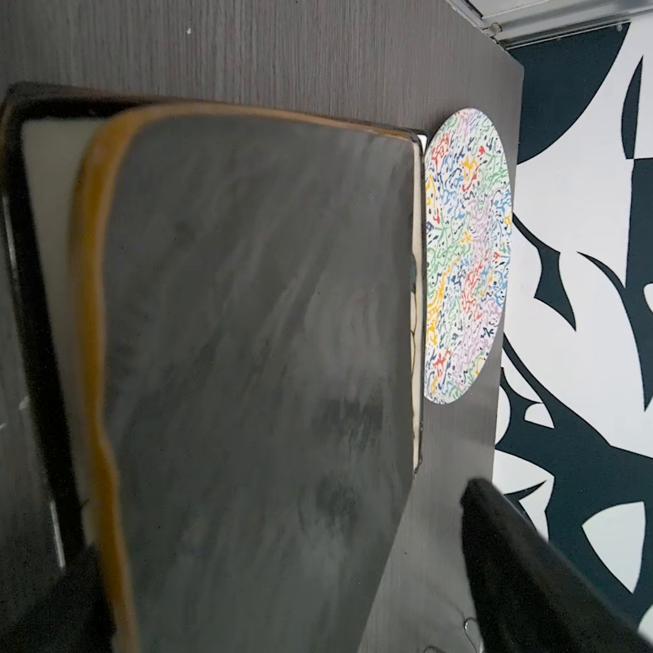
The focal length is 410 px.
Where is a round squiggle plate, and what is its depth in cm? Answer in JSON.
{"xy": [468, 186], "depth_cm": 39.0}
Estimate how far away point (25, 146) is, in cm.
9.1
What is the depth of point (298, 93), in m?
0.217
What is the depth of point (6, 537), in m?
0.136
